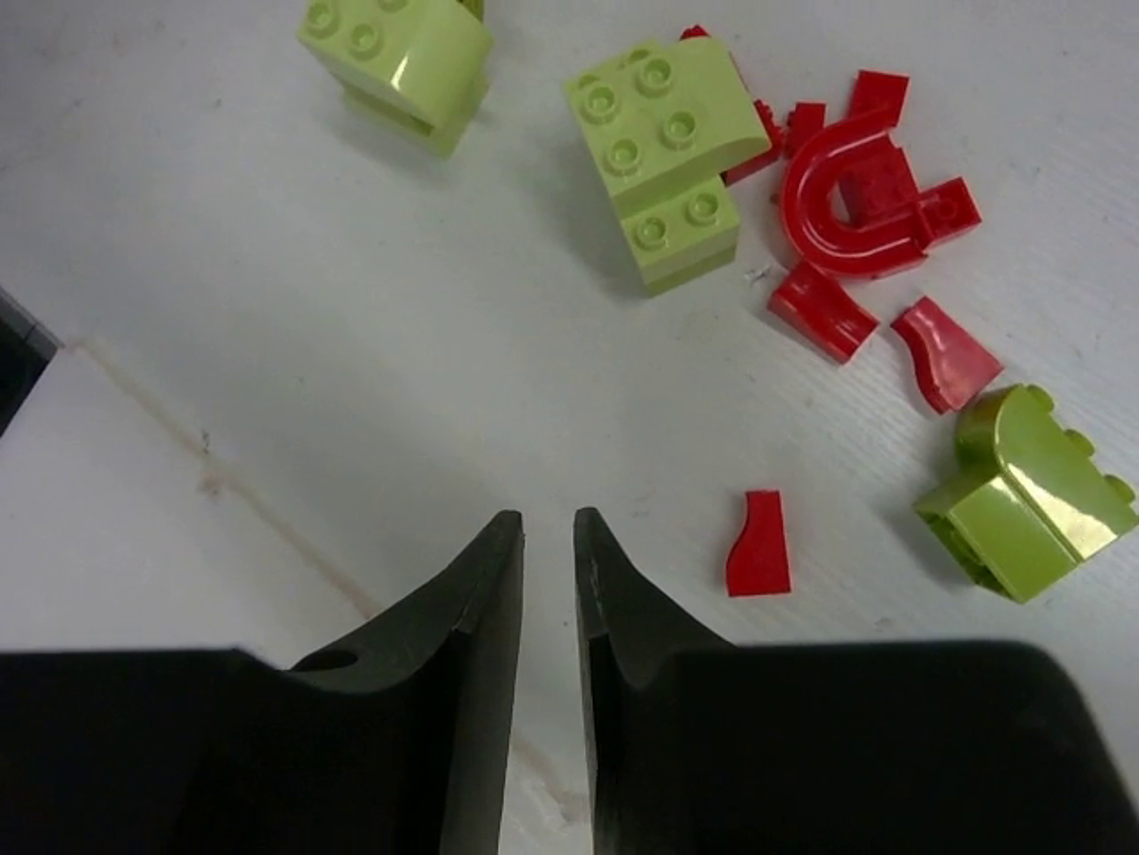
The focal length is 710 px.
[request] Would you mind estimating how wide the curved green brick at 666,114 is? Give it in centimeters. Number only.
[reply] 4.6
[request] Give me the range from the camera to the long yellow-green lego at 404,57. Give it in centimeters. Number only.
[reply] 20.1
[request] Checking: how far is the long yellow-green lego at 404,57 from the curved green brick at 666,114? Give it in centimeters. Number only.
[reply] 7.9
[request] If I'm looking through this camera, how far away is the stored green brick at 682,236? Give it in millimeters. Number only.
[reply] 202
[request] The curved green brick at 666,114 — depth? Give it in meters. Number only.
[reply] 0.184
